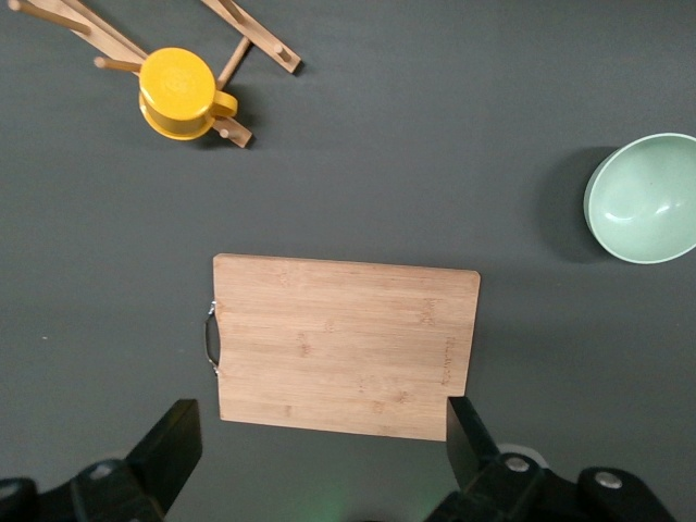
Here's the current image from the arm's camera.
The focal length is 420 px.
L/R of the yellow cup located at (182, 102) w.r.t. gripper: left
jaw tips to the yellow cup located at (182, 102) forward along the gripper's pointing direction (centimetres): 24.8
the wooden cutting board located at (334, 347) z-depth (centimetres): 54.7
